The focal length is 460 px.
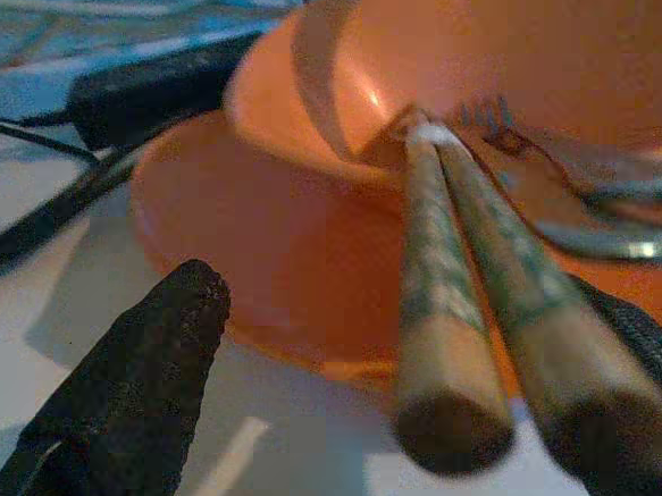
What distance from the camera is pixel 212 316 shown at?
3.56 inches

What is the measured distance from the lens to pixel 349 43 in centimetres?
21.7

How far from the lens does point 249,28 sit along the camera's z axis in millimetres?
312

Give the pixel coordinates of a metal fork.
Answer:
(610,190)

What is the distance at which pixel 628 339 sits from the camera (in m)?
0.066

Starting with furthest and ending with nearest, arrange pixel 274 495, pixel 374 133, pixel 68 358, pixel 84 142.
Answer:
pixel 84 142, pixel 374 133, pixel 68 358, pixel 274 495

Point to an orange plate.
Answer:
[248,242]

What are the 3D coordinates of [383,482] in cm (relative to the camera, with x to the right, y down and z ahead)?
(1.3, 6.0, 11.5)

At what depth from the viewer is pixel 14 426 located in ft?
0.464

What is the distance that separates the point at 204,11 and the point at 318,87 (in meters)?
0.152

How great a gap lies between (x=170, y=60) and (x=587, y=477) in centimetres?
31.6

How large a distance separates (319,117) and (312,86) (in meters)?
0.018

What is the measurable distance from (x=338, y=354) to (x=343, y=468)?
0.030 m

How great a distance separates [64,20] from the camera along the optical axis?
293 millimetres

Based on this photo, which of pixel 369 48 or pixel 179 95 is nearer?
pixel 369 48

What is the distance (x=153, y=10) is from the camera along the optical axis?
0.295 m

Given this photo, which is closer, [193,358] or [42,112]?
[193,358]

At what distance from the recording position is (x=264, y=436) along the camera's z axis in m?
0.128

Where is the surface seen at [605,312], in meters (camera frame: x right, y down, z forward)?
(0.043, 0.010, 0.071)
